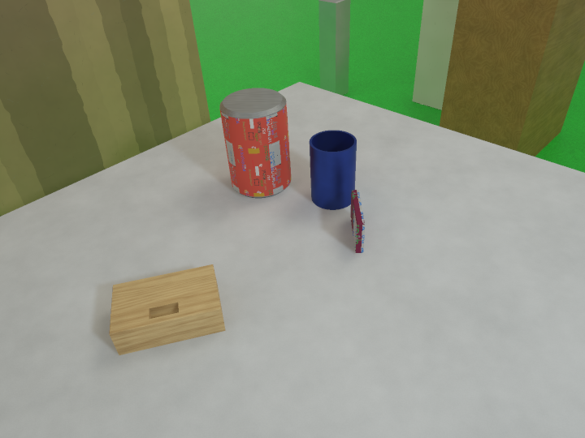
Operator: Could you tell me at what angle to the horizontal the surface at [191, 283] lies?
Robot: 0 degrees
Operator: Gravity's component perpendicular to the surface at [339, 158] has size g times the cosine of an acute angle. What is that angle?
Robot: 90 degrees
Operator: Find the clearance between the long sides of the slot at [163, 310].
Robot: 1 cm
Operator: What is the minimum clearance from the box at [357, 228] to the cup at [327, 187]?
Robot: 2 cm
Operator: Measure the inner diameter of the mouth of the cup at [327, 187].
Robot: 5 cm
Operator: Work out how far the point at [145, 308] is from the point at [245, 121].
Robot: 22 cm
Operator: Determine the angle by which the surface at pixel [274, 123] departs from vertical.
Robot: 0 degrees
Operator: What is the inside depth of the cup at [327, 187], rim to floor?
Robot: 7 cm
